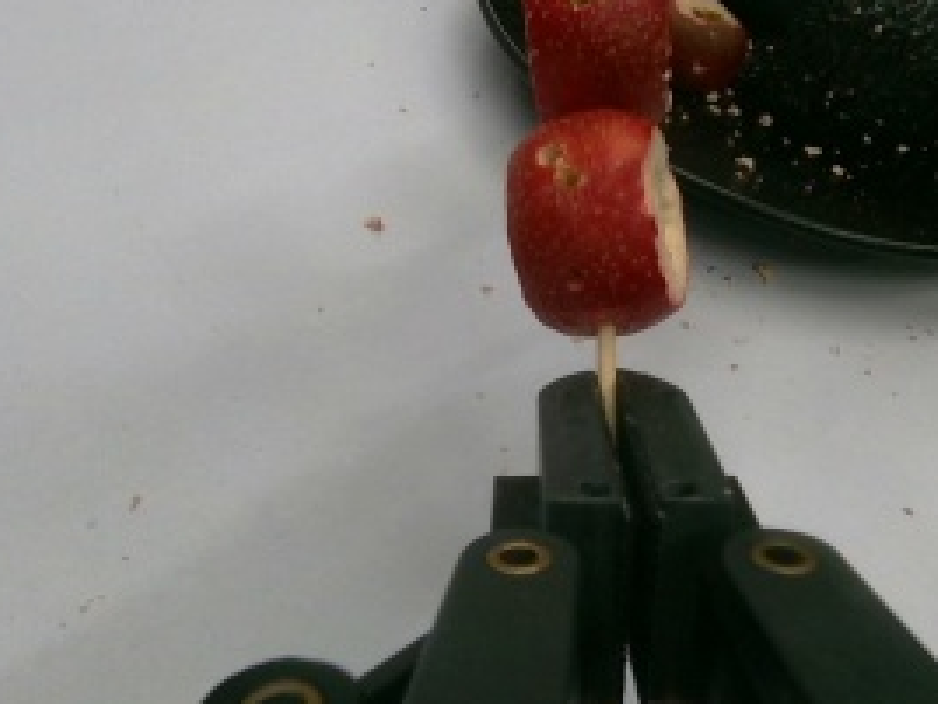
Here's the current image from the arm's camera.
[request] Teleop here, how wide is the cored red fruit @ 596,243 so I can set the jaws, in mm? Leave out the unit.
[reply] 20
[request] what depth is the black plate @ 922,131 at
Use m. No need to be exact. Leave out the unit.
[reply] 0.23
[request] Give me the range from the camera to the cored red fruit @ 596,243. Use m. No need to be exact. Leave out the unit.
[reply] 0.08
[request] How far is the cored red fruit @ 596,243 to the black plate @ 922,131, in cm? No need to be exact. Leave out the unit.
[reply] 19
